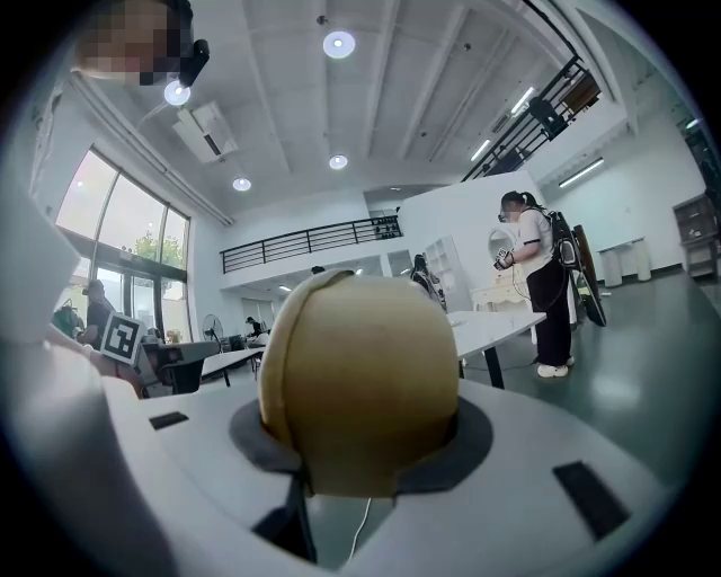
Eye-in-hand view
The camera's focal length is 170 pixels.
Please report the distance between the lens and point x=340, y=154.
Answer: about 390.0 cm
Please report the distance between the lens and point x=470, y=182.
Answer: about 220.8 cm
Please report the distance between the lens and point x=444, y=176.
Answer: about 564.7 cm
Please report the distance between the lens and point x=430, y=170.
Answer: about 562.1 cm
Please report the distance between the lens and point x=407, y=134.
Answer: about 444.3 cm
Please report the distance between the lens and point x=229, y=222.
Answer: about 483.8 cm
